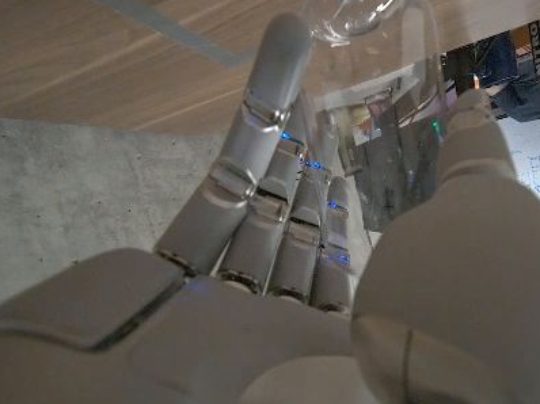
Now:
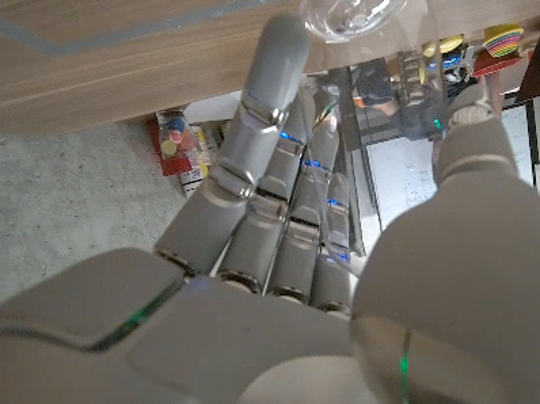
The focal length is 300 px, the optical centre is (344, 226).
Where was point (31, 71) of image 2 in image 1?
[210, 81]
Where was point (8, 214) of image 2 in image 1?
[179, 202]
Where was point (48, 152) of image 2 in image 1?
[201, 149]
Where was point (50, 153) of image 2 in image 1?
[203, 150]
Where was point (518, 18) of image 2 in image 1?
out of view
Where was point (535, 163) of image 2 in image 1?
out of view
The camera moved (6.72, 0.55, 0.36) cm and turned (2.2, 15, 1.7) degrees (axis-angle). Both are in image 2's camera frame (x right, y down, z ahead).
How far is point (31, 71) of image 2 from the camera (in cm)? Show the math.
Match in image 1: (210, 81)
Lens distortion: small, but non-square pixels can throw off triangulation
Depth by eye ≈ 31.1 cm
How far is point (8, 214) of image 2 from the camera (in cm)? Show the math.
Match in image 1: (179, 202)
Lens distortion: small
With the camera's turn undone = (179, 202) rotated by (-2.2, -15, -1.7) degrees = (56, 217)
Parallax in x = 56 - 8 = 48 px
Pixels from centre = 56 - 344 = -288 px
Depth = (focal length · move right - pixels from centre · move ahead) / parallax = (300 · 6.72 - (-288) · 0.36) / 48 = (2016 - (-103.68)) / 48 = 2119.68 / 48 = 44.2 cm
